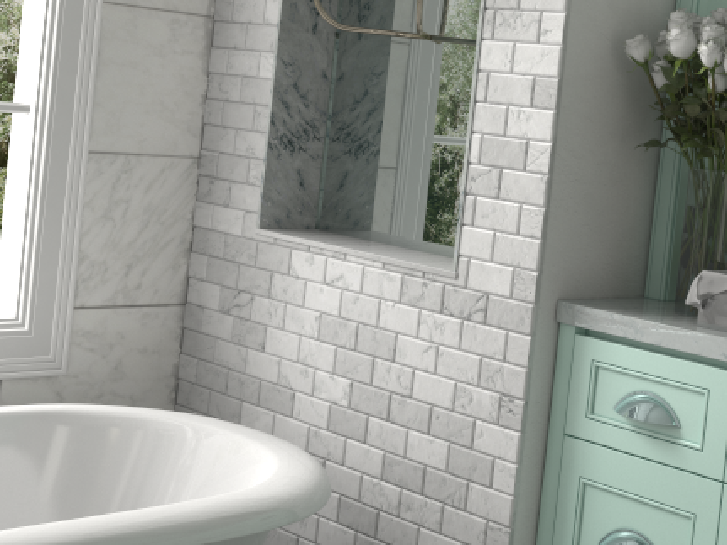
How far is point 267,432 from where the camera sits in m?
3.74

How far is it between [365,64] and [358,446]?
3.11 ft

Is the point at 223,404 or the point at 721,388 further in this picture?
the point at 223,404

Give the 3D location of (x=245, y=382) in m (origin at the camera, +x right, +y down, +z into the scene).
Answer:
(-0.29, 0.27, 3.80)

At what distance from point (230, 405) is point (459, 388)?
0.82 m

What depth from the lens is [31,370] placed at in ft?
12.2

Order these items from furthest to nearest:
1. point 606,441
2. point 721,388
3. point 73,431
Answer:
1. point 73,431
2. point 606,441
3. point 721,388

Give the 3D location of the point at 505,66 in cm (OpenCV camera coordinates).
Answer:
(30, -43, 313)

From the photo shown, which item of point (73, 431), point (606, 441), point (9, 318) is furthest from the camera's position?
point (9, 318)

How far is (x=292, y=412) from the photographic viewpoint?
12.0 ft

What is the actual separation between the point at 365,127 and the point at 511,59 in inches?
27.6

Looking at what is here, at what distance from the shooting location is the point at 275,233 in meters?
3.70

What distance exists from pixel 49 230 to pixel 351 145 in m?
0.75

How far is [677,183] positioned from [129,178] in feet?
4.58

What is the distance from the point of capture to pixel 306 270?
143 inches

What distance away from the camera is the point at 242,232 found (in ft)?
12.5

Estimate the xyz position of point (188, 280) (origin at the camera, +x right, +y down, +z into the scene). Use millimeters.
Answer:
(-453, 18, 3986)

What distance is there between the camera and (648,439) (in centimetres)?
295

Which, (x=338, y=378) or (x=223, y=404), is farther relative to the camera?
(x=223, y=404)

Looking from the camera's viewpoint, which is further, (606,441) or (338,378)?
(338,378)

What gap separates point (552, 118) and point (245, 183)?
1.03m

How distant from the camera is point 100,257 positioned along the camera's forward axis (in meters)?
3.80

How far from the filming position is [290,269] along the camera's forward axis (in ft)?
12.0
